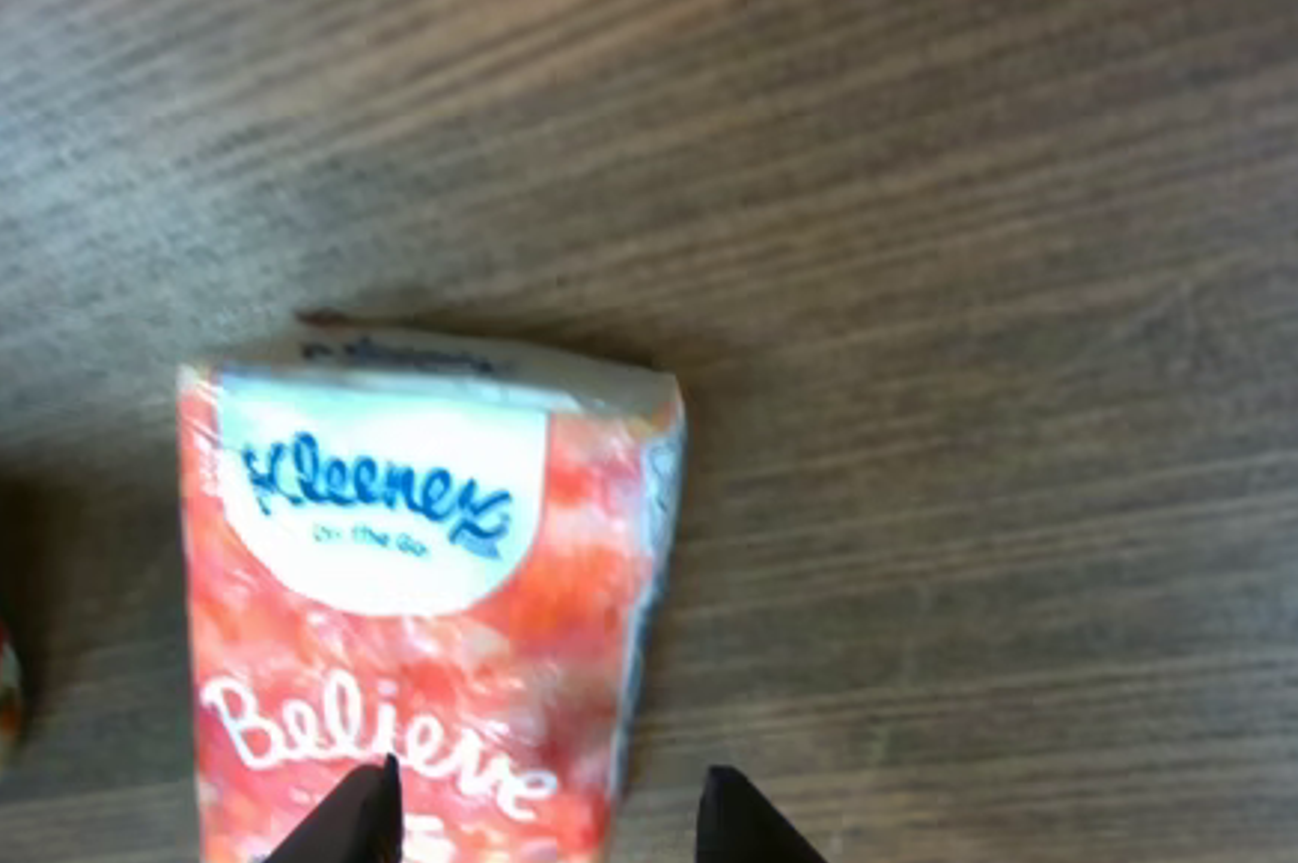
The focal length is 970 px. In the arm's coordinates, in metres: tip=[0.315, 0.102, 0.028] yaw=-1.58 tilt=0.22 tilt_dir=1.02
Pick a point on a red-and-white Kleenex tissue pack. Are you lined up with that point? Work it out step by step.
Red-and-white Kleenex tissue pack: pixel (433, 477)
Spot straight below the gripper: (572, 723)
Error right in the picture ≈ -0.015 m
Error up in the picture ≈ 0.028 m
Picture right, in the arm's axes = (cos(yaw), sin(yaw)) = (cos(-1.58), sin(-1.58)) = (-0.009, -1.000)
Picture up, in the arm's axes = (-sin(yaw), cos(yaw)) = (1.000, -0.009)
Move = error right * picture right + error up * picture up = -0.015 * (-0.009, -1.000) + 0.028 * (1.000, -0.009) = (0.028, 0.015) m
Goal = tip + move = (0.315, 0.102) + (0.028, 0.015) = (0.343, 0.117) m
Length of the move = sqrt(0.028^2 + 0.015^2) = 0.032 m
Lined up (within 0.02 m)? 0.032 >= 0.02, so no
